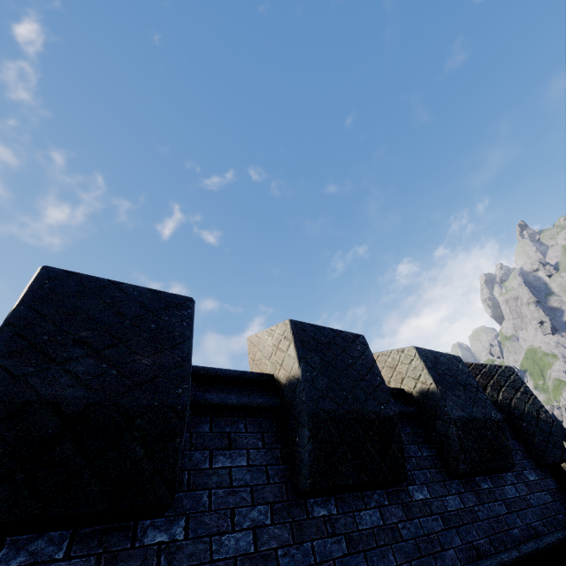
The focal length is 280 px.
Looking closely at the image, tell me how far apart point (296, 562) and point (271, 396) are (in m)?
1.40

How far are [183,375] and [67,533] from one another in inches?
46.0

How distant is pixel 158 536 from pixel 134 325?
1585mm

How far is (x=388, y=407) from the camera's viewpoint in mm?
3426

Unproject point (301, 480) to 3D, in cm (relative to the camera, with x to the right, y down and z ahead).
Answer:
(17, 187, 268)

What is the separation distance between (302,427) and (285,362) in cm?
78

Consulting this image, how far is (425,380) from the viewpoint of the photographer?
4.45 meters

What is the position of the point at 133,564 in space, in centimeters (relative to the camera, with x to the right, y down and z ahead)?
(-101, 190, 191)

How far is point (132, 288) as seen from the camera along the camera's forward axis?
2760 millimetres

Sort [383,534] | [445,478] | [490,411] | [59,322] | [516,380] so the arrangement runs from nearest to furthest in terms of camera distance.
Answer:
[59,322] < [383,534] < [445,478] < [490,411] < [516,380]

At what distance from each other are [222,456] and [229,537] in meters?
0.57

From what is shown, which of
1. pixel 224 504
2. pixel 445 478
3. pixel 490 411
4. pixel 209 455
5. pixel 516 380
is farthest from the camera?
pixel 516 380

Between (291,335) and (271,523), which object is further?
(291,335)

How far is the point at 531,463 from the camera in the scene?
5.06 metres

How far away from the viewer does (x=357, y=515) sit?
9.47 ft

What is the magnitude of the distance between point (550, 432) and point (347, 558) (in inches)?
207

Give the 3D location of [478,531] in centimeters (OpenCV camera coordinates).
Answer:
(240, 307, 348)

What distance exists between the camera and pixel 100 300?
2.51 m

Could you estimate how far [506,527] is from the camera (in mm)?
3760

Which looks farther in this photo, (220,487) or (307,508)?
(307,508)

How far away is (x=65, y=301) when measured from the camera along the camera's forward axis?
235cm

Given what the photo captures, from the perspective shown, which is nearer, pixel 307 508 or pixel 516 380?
pixel 307 508

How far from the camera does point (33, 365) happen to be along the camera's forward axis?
6.37 feet
